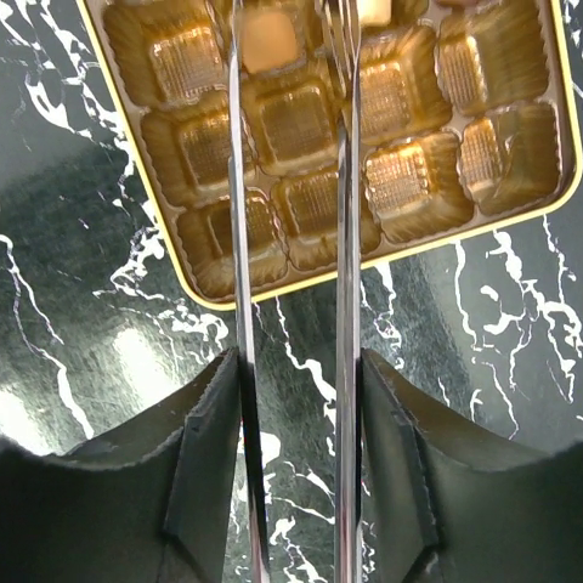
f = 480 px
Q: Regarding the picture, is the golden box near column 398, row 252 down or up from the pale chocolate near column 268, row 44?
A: down
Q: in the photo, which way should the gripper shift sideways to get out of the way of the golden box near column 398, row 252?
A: left
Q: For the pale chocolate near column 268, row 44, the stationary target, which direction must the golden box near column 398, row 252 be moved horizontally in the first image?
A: left
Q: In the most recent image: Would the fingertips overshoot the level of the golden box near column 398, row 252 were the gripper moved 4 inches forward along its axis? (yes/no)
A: Yes
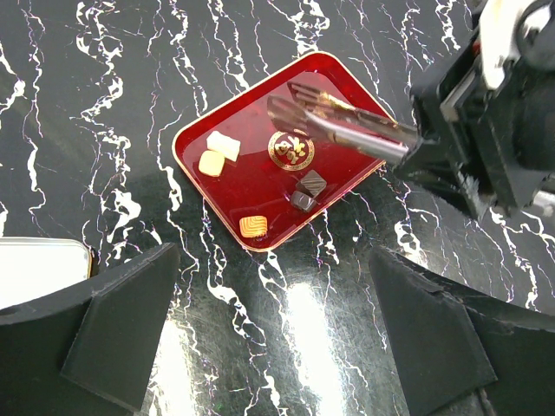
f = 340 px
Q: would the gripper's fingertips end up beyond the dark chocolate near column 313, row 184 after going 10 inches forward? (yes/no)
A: Yes
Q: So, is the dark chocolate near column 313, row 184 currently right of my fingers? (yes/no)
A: Yes
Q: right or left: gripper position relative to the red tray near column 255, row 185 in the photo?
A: right
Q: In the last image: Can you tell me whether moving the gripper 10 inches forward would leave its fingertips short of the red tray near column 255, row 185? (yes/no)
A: No
